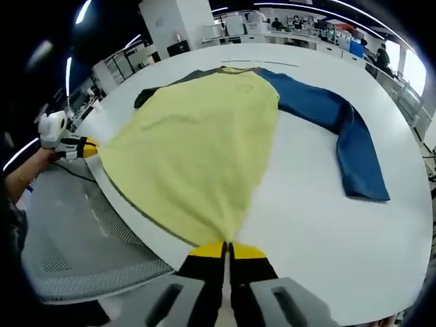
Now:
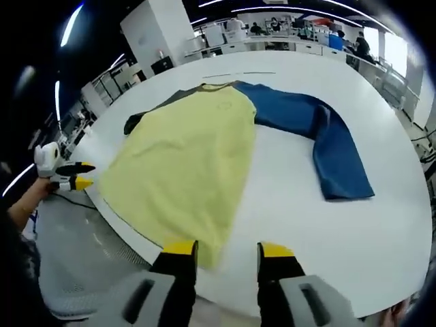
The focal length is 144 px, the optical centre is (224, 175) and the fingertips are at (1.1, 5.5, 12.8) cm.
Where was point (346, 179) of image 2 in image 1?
[366, 178]
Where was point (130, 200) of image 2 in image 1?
[134, 174]
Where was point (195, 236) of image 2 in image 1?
[205, 216]
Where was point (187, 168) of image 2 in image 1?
[202, 143]
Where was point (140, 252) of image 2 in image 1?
[138, 232]
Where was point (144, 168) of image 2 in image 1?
[153, 141]
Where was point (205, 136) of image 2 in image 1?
[223, 114]
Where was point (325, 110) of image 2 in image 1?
[351, 107]
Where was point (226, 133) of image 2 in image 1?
[247, 113]
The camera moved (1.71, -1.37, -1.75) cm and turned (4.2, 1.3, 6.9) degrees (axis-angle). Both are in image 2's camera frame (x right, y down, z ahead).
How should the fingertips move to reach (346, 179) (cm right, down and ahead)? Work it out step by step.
In image 1: (366, 178)
Lens distortion: too large to triangulate
Depth by eye: about 13.8 cm
Right of the camera: about 15.8 cm
Down from the camera: about 0.5 cm
Offset = (right, down, depth) - fingertips = (15.8, 0.5, 13.8) - (1.1, 5.5, 12.8) = (14.7, -5.0, 1.0) cm
Would closing now pinch that exact spot? no
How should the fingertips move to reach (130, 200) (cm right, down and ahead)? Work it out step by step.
In image 1: (134, 174)
Lens distortion: too large to triangulate
Depth by eye: about 21.2 cm
Right of the camera: about -16.6 cm
Down from the camera: about 4.4 cm
Offset = (right, down, depth) - fingertips = (-16.6, 4.4, 21.2) - (1.1, 5.5, 12.8) = (-17.7, -1.1, 8.4) cm
Would closing now pinch that exact spot? no
